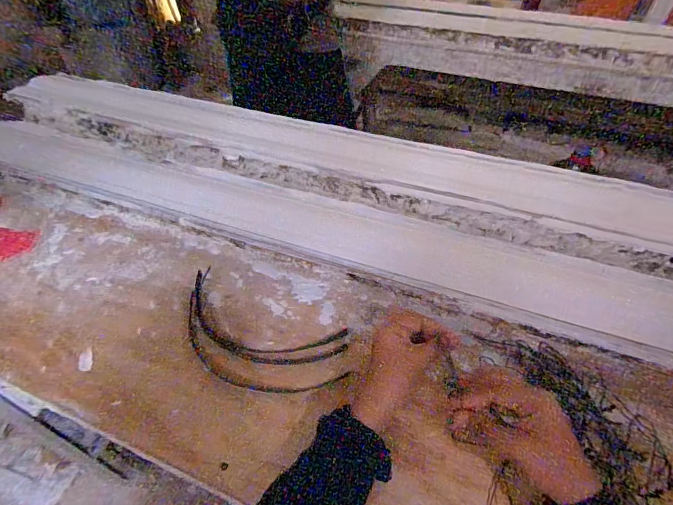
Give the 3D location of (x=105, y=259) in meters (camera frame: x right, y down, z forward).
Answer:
(-0.350, 0.011, 0.614)

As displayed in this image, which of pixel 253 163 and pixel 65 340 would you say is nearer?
pixel 65 340

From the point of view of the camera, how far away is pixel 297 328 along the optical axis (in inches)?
20.28

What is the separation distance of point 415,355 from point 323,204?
0.267 meters

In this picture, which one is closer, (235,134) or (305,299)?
(305,299)

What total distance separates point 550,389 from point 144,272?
1.849 ft

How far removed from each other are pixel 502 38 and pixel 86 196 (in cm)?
124.5

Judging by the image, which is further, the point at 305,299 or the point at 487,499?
the point at 305,299

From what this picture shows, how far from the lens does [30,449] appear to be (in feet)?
3.898

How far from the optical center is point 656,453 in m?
0.387

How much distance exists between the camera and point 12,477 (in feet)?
3.843

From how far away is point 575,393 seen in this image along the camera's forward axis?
0.432m

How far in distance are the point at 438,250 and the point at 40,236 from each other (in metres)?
0.633

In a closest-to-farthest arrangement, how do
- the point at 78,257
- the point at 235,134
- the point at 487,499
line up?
the point at 487,499 < the point at 78,257 < the point at 235,134

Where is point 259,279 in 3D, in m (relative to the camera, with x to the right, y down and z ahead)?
(-0.111, 0.040, 0.579)

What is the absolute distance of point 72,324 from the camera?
528 millimetres

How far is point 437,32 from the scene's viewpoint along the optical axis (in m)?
1.300

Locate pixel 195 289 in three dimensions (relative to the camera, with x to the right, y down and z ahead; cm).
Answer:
(-19.8, 5.2, 56.2)

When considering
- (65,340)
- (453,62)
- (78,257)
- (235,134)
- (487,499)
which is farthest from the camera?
(453,62)

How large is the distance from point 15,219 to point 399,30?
3.971 feet

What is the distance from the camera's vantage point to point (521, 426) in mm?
416

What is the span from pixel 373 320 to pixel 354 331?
29 mm

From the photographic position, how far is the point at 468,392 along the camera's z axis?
44.8 cm
